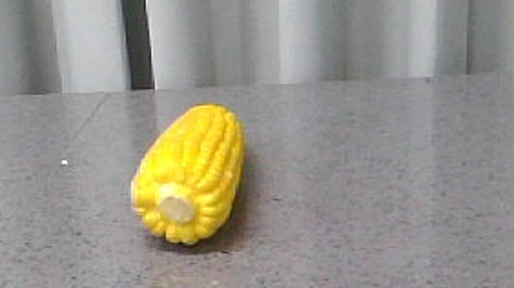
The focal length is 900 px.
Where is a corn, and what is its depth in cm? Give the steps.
Pixel: (186, 174)
Endpoints: (148, 150), (236, 194)
Span in the image = √((236 − 148)² + (194 − 150)²) = 98 px
Real span ≈ 5.2 cm
Distance from the camera = focal length × real span ÷ span in the image = 900 × 5.2 ÷ 98 = 47.8 cm
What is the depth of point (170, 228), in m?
0.437
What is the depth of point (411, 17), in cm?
74.4
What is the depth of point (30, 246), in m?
0.465
